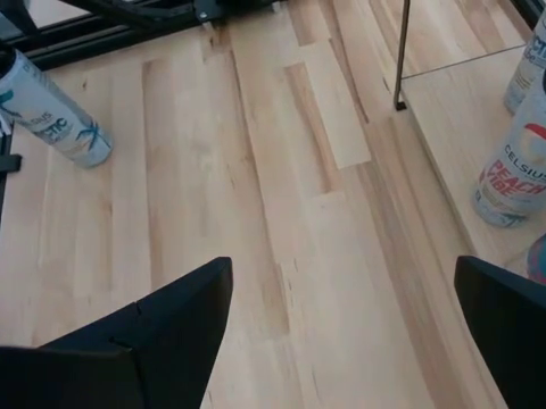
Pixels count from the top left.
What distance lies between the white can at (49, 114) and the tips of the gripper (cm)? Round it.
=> 43 centimeters
